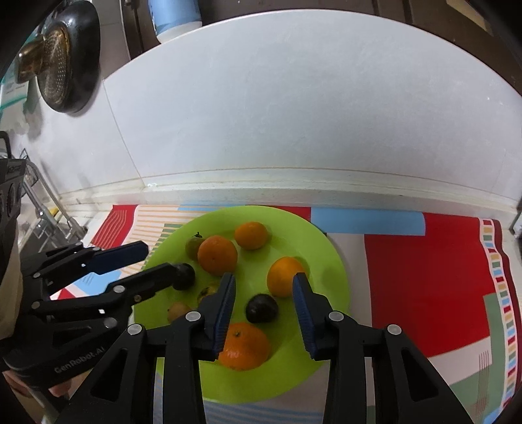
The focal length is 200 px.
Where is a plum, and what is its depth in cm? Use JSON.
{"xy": [262, 308], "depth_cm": 15.5}
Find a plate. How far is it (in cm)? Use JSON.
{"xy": [326, 261], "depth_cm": 18.5}
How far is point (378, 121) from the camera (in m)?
0.164
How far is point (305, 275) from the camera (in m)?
0.110
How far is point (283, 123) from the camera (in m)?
0.193
